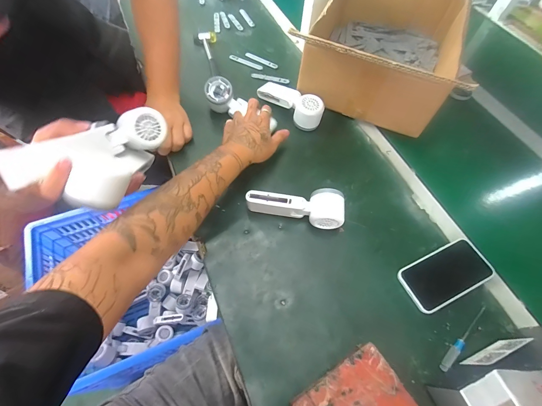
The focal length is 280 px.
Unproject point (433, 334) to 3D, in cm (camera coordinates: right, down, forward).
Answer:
(24.2, 19.7, 41.7)

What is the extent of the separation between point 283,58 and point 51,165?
620 millimetres

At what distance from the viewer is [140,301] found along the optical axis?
3.585 feet

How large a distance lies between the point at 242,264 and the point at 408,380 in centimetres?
28.8

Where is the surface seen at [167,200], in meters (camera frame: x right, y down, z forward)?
(-0.131, -0.004, 0.352)

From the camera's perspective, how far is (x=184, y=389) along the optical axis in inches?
19.25

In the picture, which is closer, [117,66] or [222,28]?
[222,28]

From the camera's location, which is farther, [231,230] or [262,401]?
[231,230]

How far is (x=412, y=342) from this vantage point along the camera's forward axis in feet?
1.353

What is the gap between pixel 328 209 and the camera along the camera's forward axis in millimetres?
465

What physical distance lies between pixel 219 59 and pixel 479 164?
0.731 m

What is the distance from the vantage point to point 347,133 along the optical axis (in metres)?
0.595

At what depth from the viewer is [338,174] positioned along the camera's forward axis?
553 millimetres

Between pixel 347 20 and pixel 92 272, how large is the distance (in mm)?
826

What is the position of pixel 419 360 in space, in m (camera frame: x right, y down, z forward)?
(0.213, 0.227, 0.401)

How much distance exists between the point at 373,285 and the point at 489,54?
1028 mm

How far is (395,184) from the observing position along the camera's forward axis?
0.538 metres

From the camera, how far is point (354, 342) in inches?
15.79

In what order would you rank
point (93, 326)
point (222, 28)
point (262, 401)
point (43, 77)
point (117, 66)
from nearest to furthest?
point (93, 326)
point (262, 401)
point (43, 77)
point (222, 28)
point (117, 66)

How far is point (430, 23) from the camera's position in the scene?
692 millimetres

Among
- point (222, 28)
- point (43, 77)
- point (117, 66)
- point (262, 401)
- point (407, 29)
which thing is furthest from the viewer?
point (117, 66)

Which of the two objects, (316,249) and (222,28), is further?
(222,28)

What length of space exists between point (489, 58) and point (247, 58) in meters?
0.868
